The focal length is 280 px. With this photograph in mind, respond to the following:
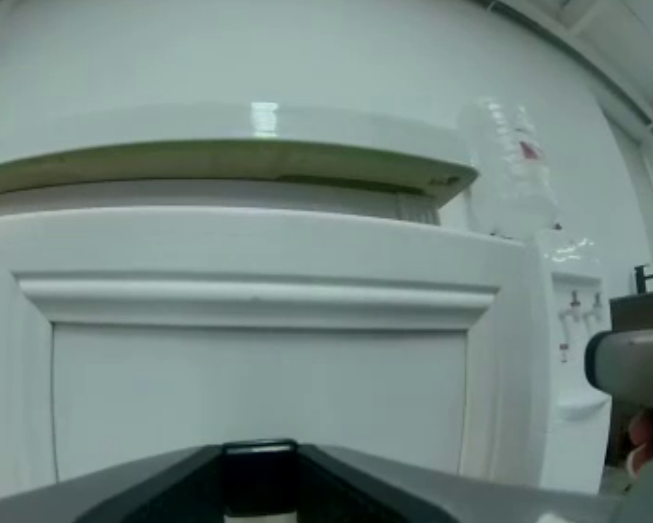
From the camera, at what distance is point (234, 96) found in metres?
0.86

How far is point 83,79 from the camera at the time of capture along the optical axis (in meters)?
0.75

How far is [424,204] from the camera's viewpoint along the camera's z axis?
1.029 ft

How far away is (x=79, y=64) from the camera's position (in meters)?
0.77

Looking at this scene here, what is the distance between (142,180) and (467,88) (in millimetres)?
1413

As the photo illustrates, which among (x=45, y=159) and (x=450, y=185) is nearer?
(x=45, y=159)

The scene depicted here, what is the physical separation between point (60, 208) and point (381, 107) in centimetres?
103.0

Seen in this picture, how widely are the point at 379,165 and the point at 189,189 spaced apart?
7.09 inches

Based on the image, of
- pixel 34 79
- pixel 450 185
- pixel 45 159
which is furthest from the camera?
pixel 34 79

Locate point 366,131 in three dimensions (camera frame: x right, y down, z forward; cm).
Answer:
(3.9, -11.8, 25.8)

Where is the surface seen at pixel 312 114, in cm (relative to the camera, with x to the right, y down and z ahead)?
(-0.8, -13.3, 24.8)

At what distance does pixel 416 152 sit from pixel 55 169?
0.34 metres

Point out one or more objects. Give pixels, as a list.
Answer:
- small black handle (258, 473)

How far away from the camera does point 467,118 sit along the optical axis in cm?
89.8

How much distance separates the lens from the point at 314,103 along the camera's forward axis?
3.007 feet

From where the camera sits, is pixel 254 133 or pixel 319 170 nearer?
pixel 254 133

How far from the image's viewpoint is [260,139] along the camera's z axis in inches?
8.94

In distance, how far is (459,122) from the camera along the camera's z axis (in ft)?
3.02
